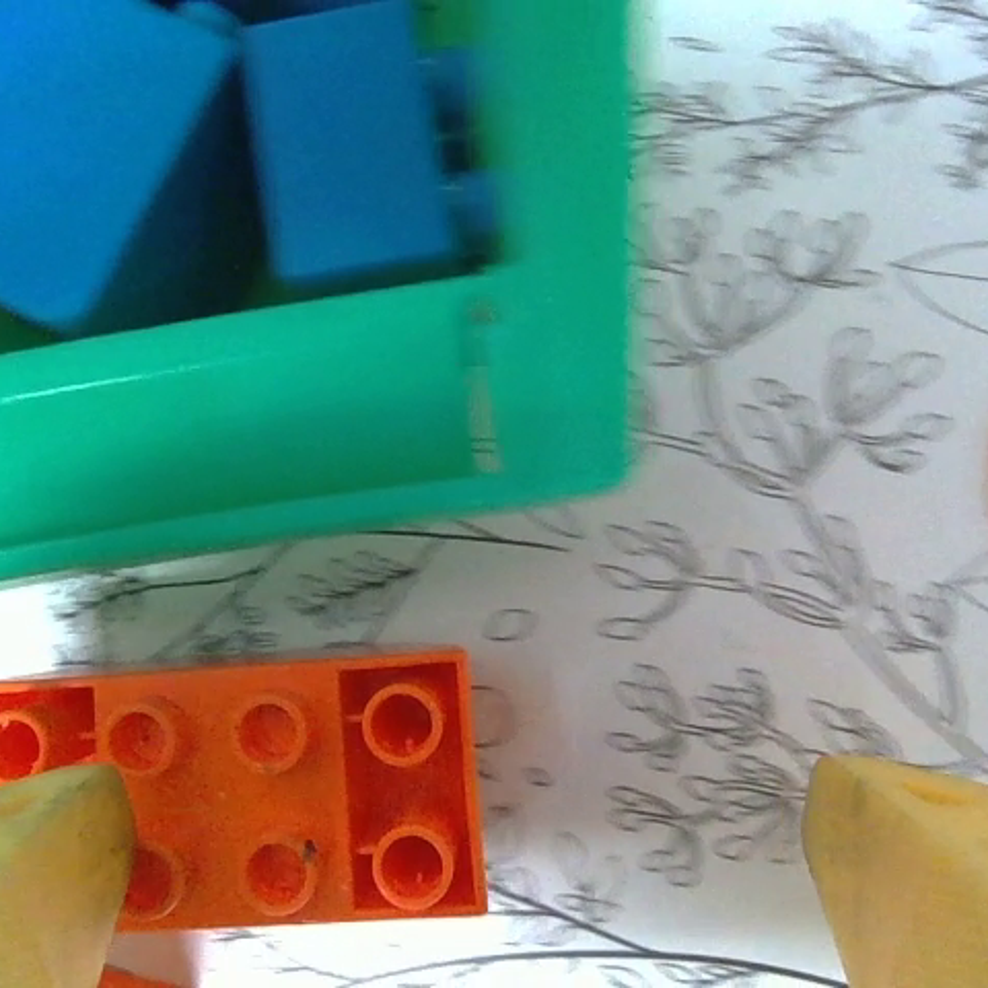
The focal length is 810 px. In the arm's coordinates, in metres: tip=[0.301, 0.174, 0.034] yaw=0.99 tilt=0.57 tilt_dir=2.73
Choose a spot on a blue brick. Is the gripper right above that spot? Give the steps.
Blue brick: at (346, 155)
Going straight down, the gripper lands at: (479, 779)
Error right in the picture ≈ -0.011 m
Error up in the picture ≈ 0.072 m
Picture right, in the arm's axes = (cos(yaw), sin(yaw)) = (cos(0.99), sin(0.99)) = (0.549, 0.836)
Picture up, in the arm's axes = (-sin(yaw), cos(yaw)) = (-0.836, 0.549)
Move = error right × picture right + error up × picture up = -0.011 × (0.549, 0.836) + 0.072 × (-0.836, 0.549) = (-0.066, 0.030) m
New position = tip + move = (0.301, 0.174) + (-0.066, 0.030) = (0.235, 0.204) m
Distance to move = √((-0.066)² + 0.030²) = 0.072 m
Lined up (within 0.02 m)? 0.072 ≥ 0.02, so no
